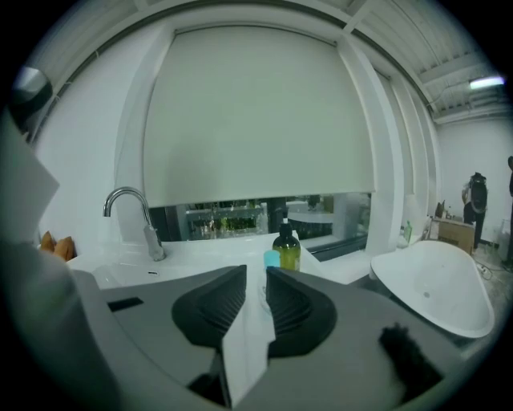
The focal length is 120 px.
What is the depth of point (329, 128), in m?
0.595
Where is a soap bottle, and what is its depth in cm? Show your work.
Pixel: (285, 244)
Opposite edges: (274, 249), (296, 239)
Size in pixels = √((296 - 274)² + (249 - 239)²) = 24 px
Physical size ≈ 4.8 cm
Distance = focal length × physical size / size in pixels = 120 × 4.8 / 24 = 24.0 cm
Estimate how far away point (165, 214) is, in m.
0.695
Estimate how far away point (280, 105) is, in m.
0.541
